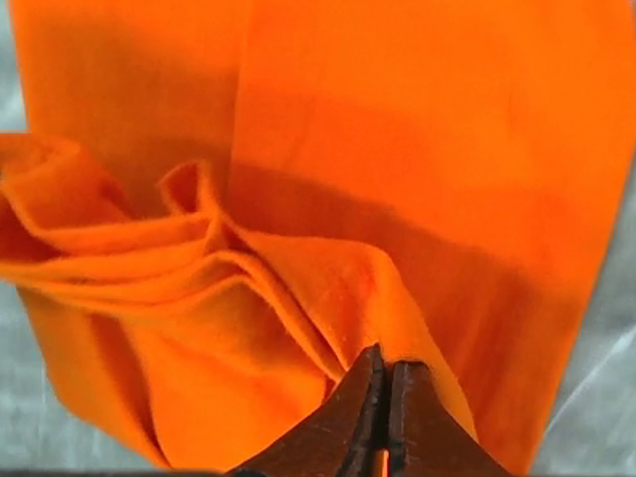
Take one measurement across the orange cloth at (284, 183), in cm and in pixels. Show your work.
Real size ≈ 16.7 cm
Opposite edges: (0, 181), (620, 187)
Size in pixels = √((620 - 0)² + (187 - 181)²) = 620 px
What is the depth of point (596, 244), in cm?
18.7
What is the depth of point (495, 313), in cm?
20.2
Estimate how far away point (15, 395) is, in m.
0.280
